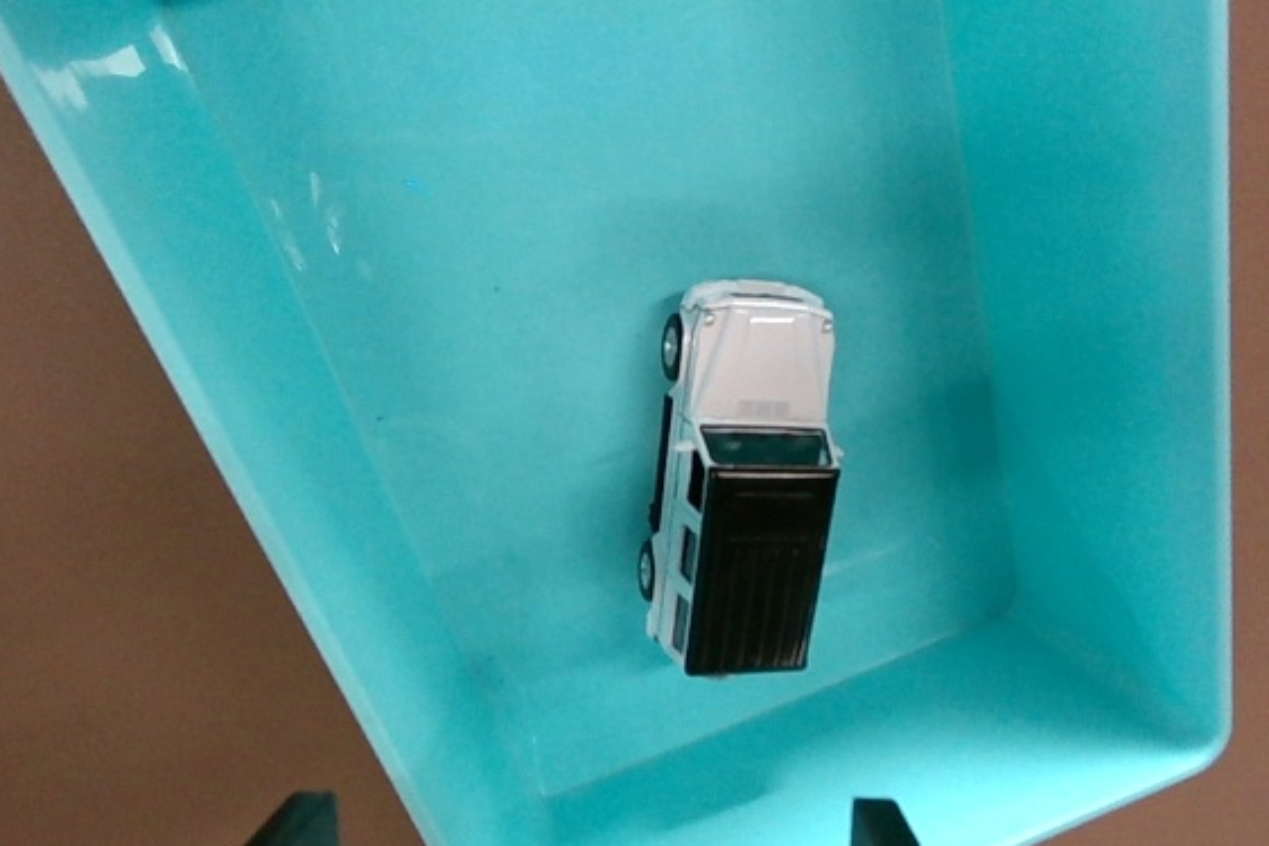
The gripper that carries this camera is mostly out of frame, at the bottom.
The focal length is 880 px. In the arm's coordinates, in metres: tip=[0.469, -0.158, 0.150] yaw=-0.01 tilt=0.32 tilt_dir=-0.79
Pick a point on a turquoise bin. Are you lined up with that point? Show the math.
Turquoise bin: at (400, 201)
Where the gripper would land: (523, 534)
Gap right in the image: about -0.030 m
Gap up in the image: about 0.110 m
Image right, in the arm's axes = (cos(yaw), sin(yaw)) = (cos(-0.01), sin(-0.01)) = (1.000, -0.010)
Image up, in the arm's axes = (-sin(yaw), cos(yaw)) = (0.010, 1.000)
Move = gap right * image right + gap up * image up = -0.030 * (1.000, -0.010) + 0.110 * (0.010, 1.000) = (-0.029, 0.110) m
New position = tip + move = (0.469, -0.158) + (-0.029, 0.110) = (0.440, -0.048) m
Length of the move = sqrt((-0.029)^2 + 0.110^2) = 0.114 m
Lined up (within 0.02 m)? 0.114 >= 0.02, so no
